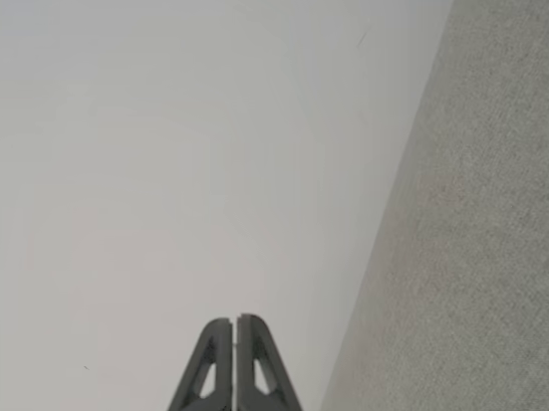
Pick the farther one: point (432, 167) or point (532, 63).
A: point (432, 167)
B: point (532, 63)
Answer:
A
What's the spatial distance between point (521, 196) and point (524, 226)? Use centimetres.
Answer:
1.5 cm
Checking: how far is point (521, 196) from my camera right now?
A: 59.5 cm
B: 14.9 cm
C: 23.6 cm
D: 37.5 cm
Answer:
C
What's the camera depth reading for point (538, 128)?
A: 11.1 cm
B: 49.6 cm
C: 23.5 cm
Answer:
C
